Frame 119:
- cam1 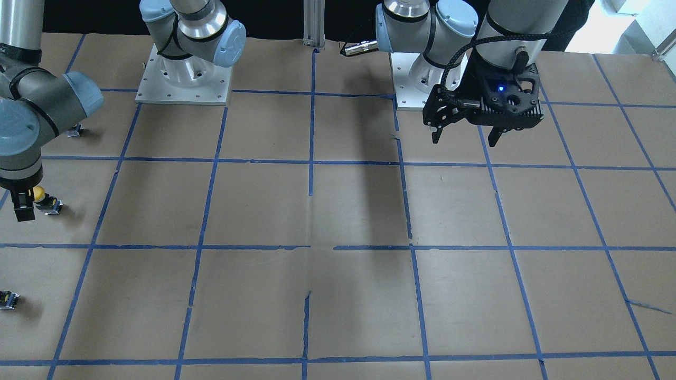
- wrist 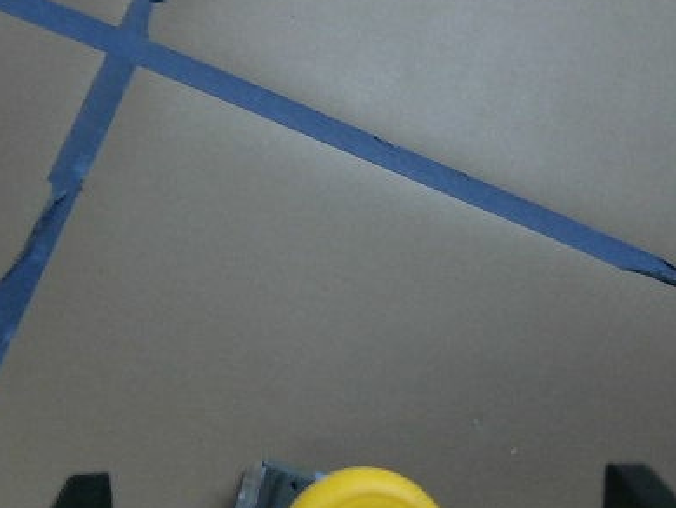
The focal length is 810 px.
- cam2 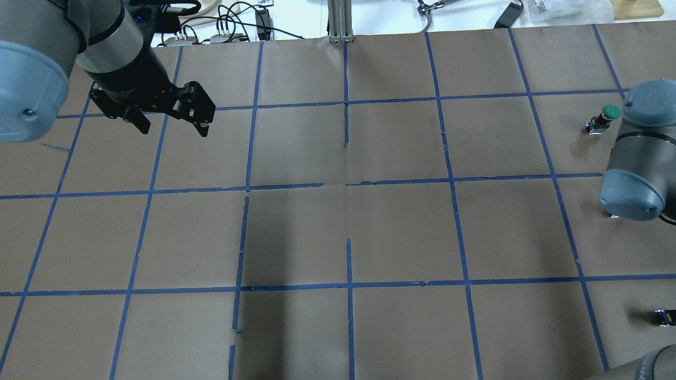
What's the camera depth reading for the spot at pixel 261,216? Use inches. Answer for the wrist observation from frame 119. About 10.0 in.
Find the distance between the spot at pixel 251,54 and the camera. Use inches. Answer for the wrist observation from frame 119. About 10.5 in.
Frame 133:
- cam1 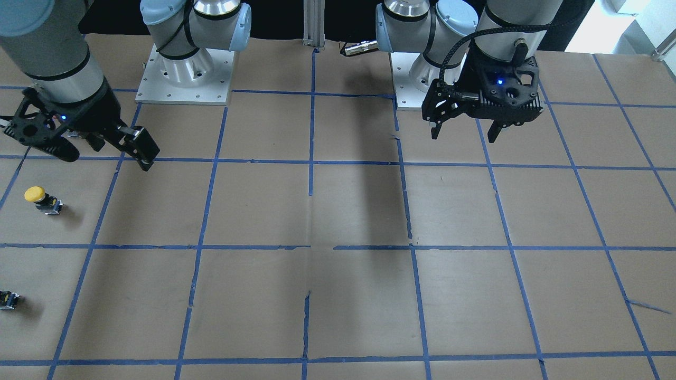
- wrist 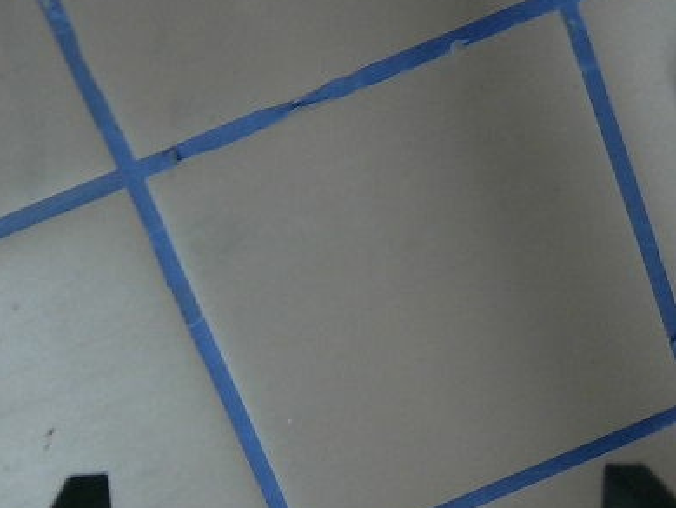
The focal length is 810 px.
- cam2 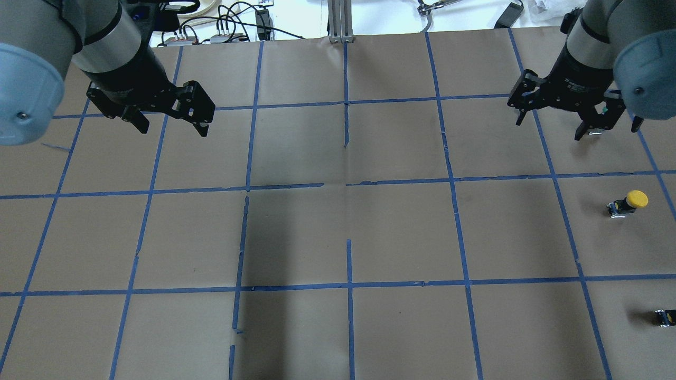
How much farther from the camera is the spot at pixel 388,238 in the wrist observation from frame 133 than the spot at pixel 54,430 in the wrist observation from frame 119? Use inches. 8.3 in.
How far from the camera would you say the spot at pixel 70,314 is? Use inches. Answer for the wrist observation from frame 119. About 8.9 in.
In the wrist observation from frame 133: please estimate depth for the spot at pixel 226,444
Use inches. About 17.4 in.
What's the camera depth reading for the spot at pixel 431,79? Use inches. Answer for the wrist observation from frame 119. About 11.3 in.
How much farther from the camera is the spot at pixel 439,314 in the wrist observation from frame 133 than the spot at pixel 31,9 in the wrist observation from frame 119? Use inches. 7.8 in.
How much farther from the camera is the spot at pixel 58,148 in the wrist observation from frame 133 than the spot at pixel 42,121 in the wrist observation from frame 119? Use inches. 6.2 in.
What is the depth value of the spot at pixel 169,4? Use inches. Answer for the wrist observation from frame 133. About 15.2 in.
